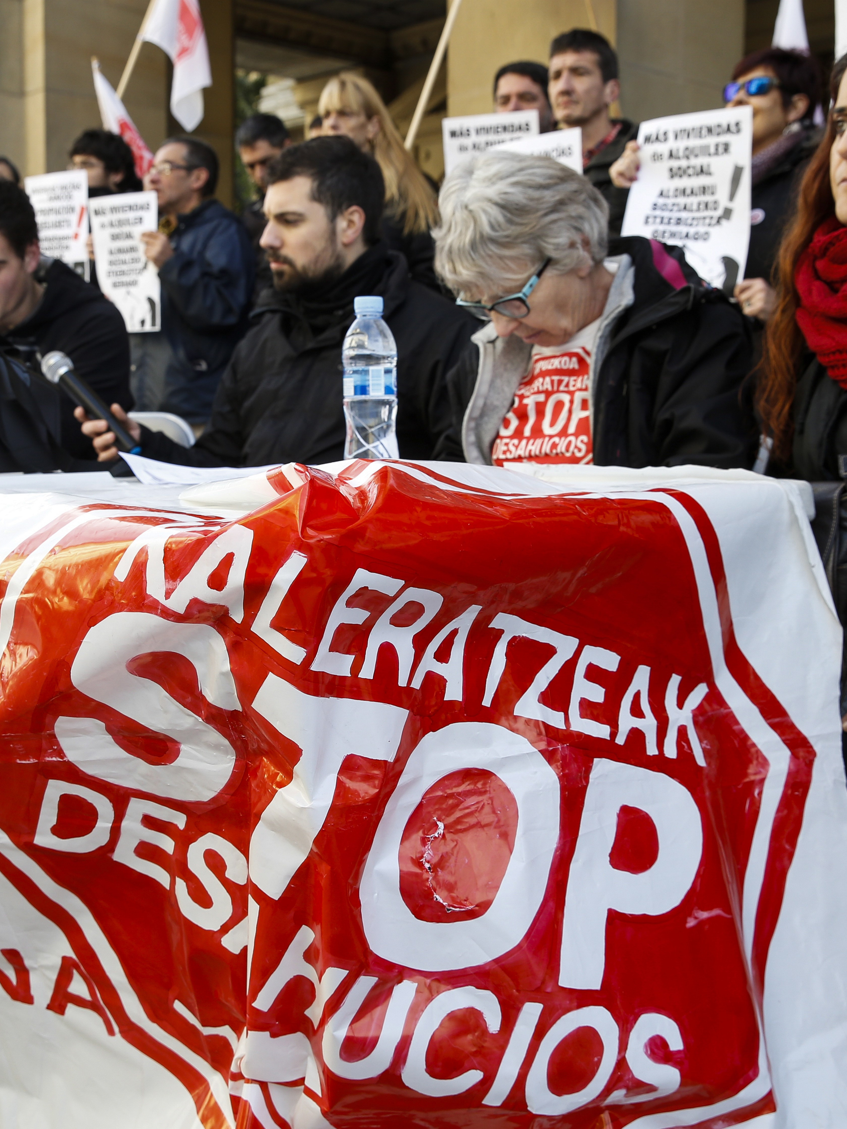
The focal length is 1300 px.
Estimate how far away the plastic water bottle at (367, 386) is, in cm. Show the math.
Edge pixels: (368, 295), (371, 458)
True span ~ 38.6 cm
Apparent span = sqrt((371 - 368)**2 + (458 - 295)**2) = 163 px
Depth = focal length * true span / apparent span = 1300 * 38.6 / 163 = 307.9 cm
